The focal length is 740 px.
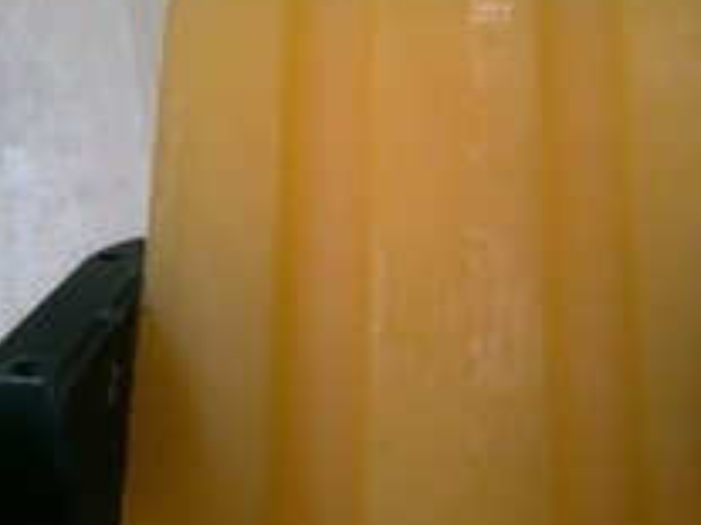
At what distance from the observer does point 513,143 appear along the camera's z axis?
0.258ft

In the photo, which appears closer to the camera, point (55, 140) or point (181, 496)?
point (181, 496)

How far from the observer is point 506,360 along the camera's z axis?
75mm

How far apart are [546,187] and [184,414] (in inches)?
1.77

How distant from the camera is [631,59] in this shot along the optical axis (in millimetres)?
81

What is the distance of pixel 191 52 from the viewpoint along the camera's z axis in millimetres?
82

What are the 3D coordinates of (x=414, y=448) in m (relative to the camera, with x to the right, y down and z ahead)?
(0.006, 0.018, 0.074)

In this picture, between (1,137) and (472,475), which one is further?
(1,137)

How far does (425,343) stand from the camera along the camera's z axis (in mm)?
75

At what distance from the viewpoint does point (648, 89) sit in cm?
8.0

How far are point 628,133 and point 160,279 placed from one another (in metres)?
0.05

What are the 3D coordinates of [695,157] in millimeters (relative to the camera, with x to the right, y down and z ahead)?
(38, -12, 79)

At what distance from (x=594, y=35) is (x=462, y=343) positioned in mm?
38

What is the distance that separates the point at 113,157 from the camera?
7.51 inches

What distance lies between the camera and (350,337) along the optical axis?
0.08m

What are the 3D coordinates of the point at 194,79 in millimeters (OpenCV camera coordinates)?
(-17, -20, 81)

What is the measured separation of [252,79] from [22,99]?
136mm

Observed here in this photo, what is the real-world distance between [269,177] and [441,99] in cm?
2.1

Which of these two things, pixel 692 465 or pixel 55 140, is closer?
pixel 692 465

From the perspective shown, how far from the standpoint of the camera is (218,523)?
0.248 ft
